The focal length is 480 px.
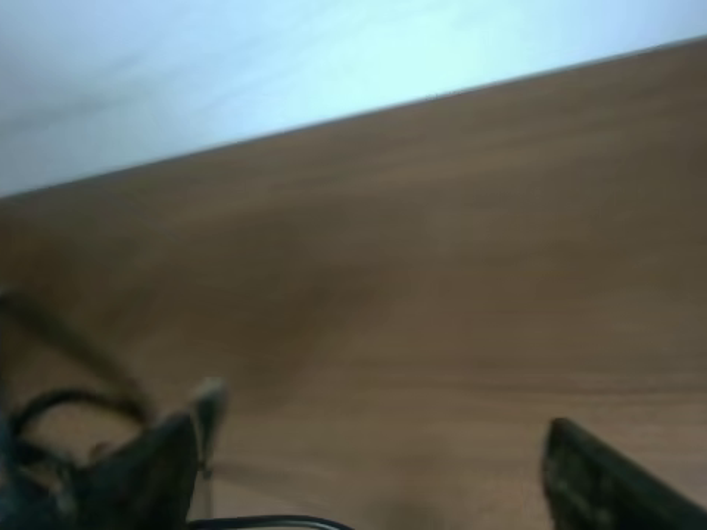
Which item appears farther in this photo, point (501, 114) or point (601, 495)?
point (501, 114)

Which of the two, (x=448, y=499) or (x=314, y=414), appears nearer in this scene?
(x=448, y=499)

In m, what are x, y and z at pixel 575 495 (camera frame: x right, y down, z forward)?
(0.038, 0.039, 0.079)

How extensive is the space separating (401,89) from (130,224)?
0.474 metres

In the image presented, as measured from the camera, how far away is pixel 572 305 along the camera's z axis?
0.439m

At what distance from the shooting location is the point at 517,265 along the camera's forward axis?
18.95 inches

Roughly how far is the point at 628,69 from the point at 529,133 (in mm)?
139

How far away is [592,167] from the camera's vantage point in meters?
0.504

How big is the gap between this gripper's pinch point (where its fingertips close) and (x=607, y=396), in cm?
37.0

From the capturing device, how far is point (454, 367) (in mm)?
454

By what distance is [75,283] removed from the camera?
2.468 feet

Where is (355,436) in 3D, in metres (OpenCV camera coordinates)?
(0.003, 0.165, 0.458)

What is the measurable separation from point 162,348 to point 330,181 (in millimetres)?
305

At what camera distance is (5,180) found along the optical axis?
37.41 inches

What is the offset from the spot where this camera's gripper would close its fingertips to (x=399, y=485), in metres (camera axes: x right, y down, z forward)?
(0.037, 0.160, 0.325)

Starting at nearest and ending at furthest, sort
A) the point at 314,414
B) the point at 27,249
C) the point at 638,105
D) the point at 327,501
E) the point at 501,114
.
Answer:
1. the point at 327,501
2. the point at 314,414
3. the point at 638,105
4. the point at 501,114
5. the point at 27,249

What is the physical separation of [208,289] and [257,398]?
7.14 inches

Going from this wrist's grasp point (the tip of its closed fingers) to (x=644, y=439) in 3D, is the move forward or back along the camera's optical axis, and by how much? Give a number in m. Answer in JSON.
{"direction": "forward", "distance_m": 0.270}

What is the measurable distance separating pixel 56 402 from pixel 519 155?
662mm

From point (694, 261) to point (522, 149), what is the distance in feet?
0.721

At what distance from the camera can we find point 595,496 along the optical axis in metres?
0.072

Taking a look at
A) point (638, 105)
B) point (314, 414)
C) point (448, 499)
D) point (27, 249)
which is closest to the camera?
point (448, 499)

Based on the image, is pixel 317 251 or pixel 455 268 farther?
pixel 317 251

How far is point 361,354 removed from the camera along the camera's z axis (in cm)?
50.0

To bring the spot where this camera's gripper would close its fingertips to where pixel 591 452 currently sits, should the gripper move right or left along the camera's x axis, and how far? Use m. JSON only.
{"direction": "right", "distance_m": 0.034}

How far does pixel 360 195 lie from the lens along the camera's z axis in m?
0.616

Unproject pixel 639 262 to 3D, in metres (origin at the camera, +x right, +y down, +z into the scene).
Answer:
(0.268, -0.002, 0.433)
